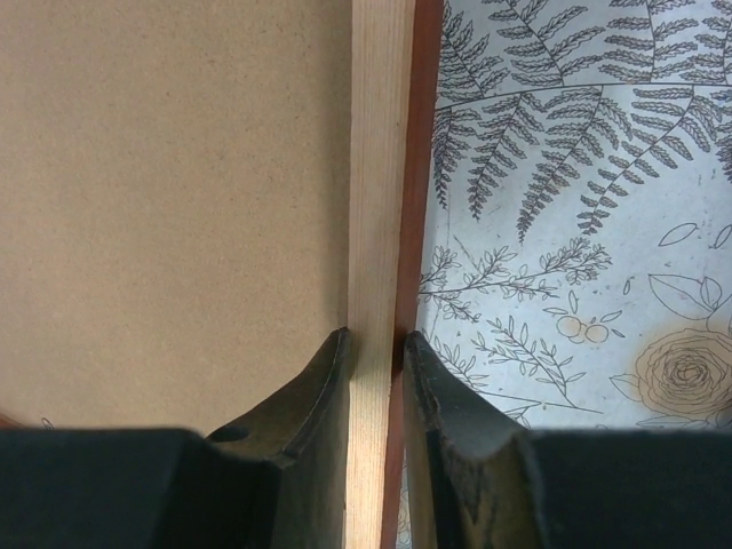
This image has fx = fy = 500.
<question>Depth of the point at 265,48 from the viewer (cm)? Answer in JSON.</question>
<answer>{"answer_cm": 13.9}</answer>
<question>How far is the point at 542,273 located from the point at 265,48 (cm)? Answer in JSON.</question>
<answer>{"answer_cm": 12.1}</answer>
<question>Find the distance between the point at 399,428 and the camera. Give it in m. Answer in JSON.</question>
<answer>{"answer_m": 0.161}</answer>
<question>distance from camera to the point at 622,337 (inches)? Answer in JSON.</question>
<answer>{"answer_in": 7.2}</answer>
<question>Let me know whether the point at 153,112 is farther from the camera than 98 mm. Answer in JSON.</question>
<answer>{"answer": true}</answer>
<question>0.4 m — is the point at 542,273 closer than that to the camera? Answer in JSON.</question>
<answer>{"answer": true}</answer>
